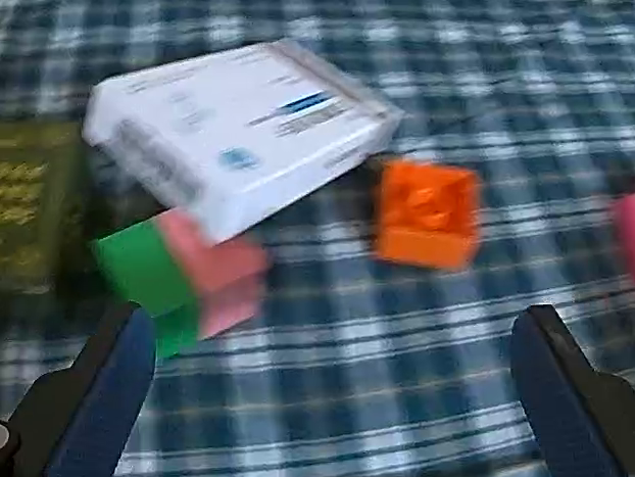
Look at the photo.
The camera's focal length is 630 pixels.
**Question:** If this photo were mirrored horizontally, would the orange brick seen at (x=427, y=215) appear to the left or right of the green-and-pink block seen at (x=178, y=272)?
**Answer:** left

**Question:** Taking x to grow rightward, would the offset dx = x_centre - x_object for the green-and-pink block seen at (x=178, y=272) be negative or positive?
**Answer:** positive

